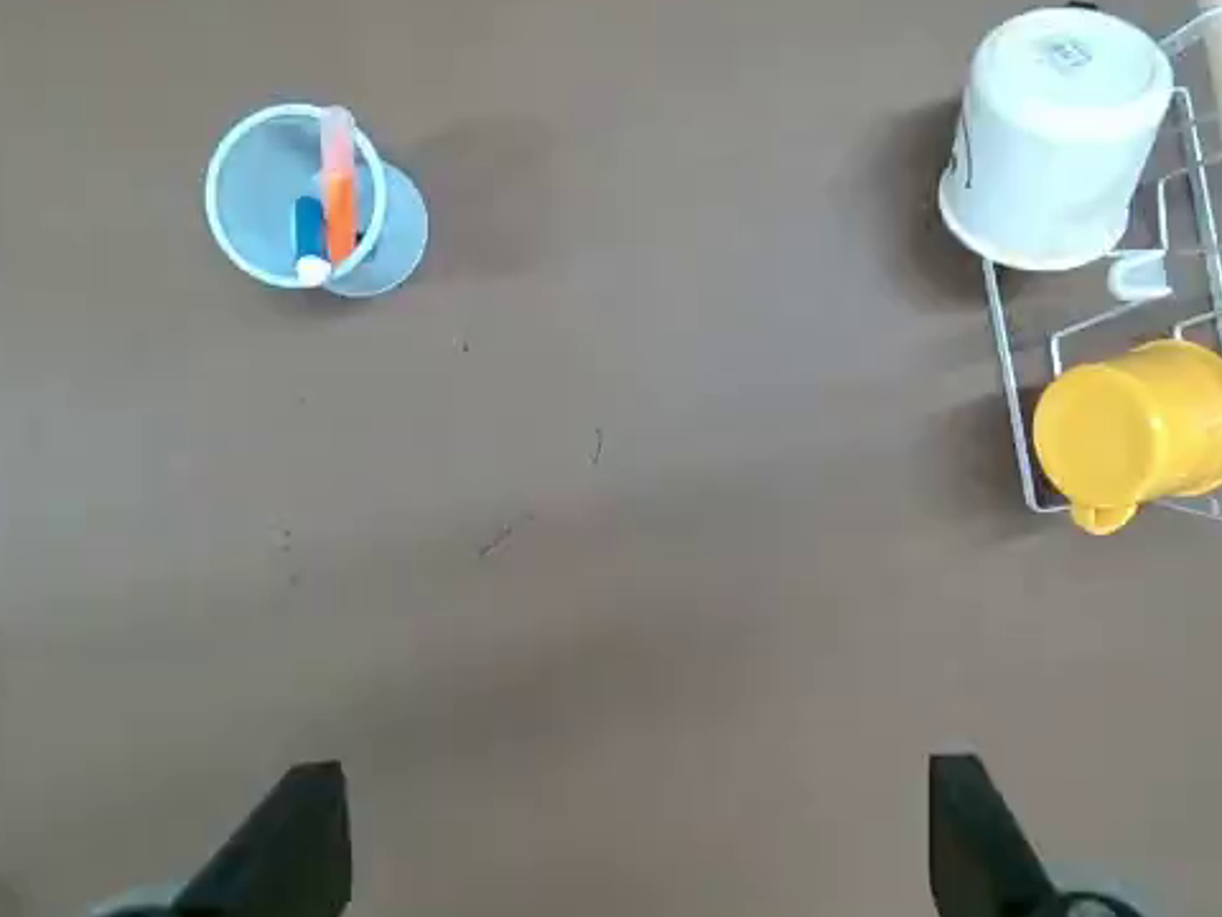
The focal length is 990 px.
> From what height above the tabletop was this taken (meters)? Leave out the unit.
0.582
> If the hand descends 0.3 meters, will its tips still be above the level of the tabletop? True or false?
true
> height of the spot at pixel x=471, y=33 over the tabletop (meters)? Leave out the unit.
0.000
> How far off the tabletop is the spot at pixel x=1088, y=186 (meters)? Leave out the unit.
0.135
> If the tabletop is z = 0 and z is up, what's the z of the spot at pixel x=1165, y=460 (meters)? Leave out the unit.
0.158
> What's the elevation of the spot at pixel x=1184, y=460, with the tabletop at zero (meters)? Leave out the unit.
0.150
